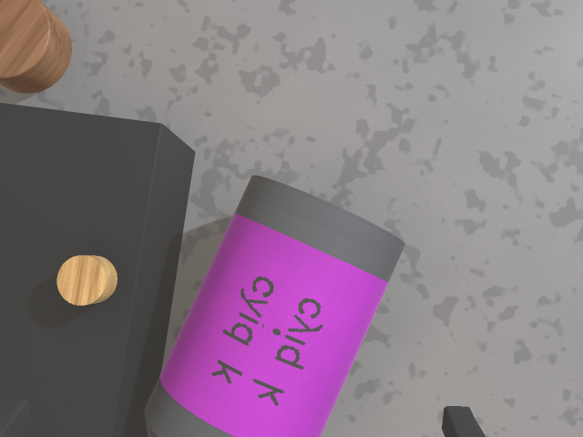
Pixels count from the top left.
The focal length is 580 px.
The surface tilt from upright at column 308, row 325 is 70°.
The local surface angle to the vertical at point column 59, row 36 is 0°.
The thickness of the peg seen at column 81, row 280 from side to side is 0.016 metres.
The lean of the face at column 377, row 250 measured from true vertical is 47°.
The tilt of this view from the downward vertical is 5°.
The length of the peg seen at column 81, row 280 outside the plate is 0.010 metres.
